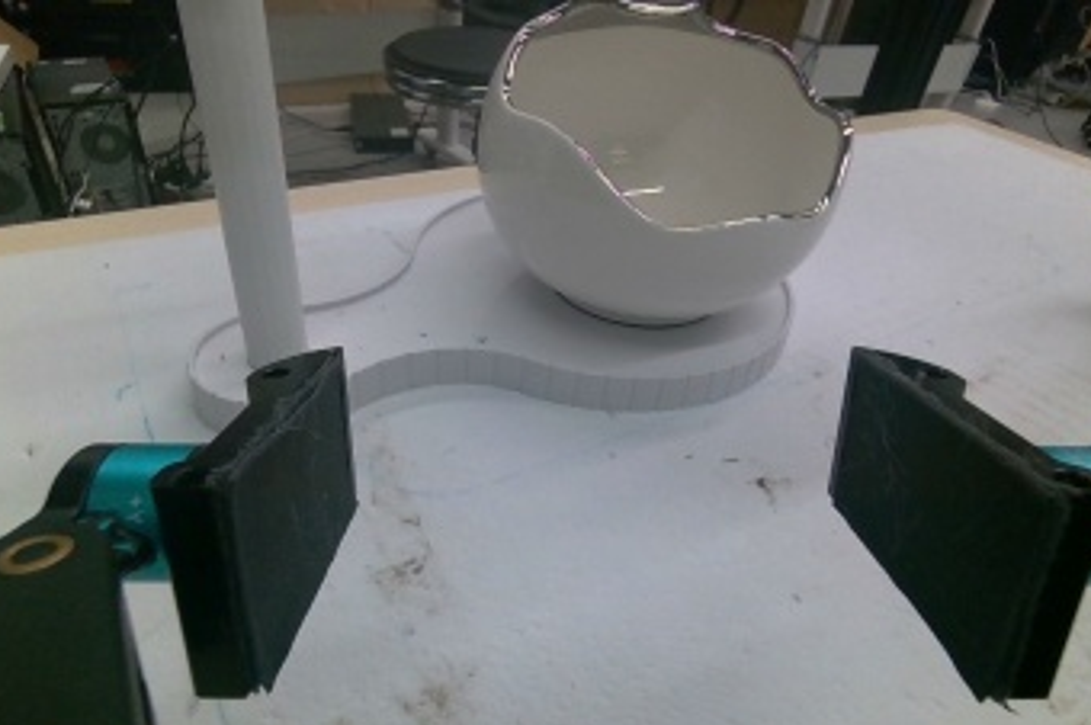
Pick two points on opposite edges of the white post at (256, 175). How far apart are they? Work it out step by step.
Actual span ≈ 1.9 cm
Edges: (216, 184), (285, 170)
Apparent span = √((285 − 216)² + (184 − 170)²) = 70 px
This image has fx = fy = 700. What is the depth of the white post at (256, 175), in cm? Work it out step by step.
Depth = focal length × actual span ÷ apparent span = 700 × 1.9 ÷ 70 = 19.0 cm
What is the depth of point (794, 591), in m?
0.199
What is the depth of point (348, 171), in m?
2.039
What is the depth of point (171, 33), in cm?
235.0
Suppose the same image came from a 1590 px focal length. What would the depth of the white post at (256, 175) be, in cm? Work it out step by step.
Depth = focal length × actual span ÷ apparent span = 1590 × 1.9 ÷ 70 = 43.2 cm
